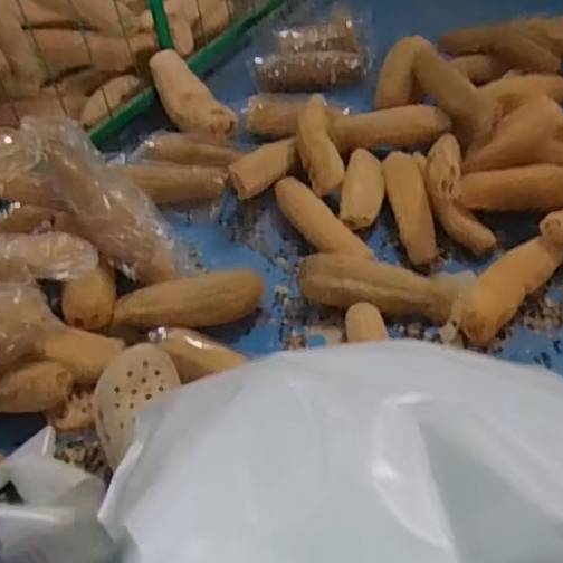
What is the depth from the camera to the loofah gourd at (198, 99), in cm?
136.2
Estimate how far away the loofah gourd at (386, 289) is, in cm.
104.2
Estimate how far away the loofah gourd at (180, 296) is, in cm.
102.3
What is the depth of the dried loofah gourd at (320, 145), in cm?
123.1
